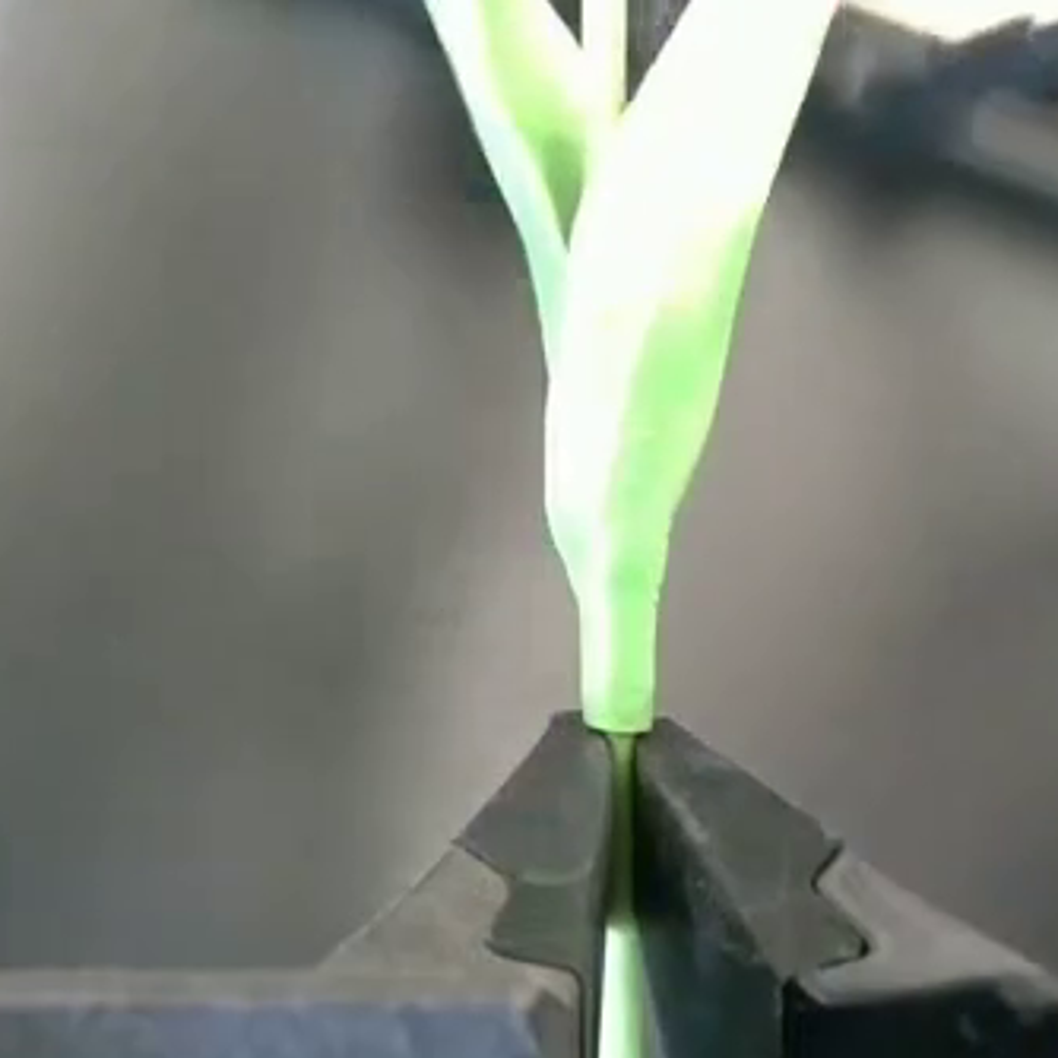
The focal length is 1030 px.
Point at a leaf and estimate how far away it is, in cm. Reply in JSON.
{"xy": [682, 178], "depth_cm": 9.8}
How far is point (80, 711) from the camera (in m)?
0.22
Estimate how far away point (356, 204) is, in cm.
29.8
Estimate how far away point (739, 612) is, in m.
0.27
